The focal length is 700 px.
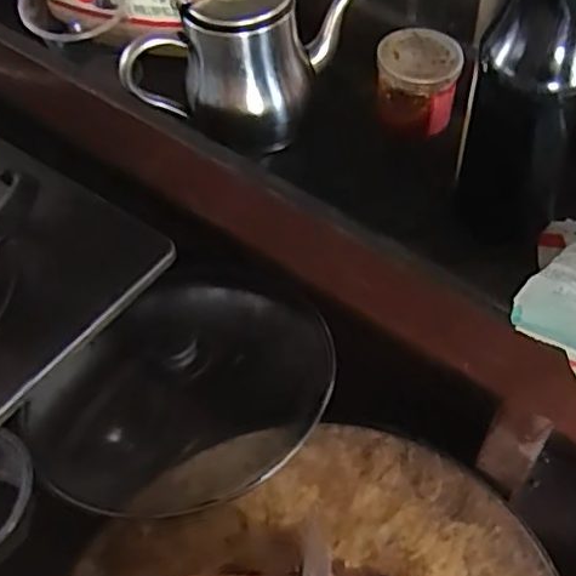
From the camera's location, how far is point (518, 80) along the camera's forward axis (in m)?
0.353

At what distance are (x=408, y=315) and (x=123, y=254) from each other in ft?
1.108

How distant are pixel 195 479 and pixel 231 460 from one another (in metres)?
0.030

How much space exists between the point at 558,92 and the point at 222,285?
1.439 feet

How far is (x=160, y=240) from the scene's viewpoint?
66.2cm

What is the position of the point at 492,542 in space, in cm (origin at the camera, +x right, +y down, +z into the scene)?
(15.6, 19.2, 50.9)

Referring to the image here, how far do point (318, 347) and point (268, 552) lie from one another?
0.221 metres

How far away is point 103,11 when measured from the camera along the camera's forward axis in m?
0.521

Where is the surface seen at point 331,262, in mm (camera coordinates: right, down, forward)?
(29, -15, 418)

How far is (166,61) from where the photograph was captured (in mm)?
543

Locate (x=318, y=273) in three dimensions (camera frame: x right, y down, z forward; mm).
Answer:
(22, -9, 437)

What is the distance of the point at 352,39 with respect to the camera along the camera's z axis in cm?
50.7

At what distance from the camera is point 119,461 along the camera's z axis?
63.8 centimetres

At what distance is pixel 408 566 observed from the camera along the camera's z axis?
19.89 inches

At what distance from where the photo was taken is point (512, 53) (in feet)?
1.143

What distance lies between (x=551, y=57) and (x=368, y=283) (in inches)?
6.24

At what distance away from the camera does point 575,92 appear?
34.6 centimetres

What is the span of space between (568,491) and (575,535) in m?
0.037
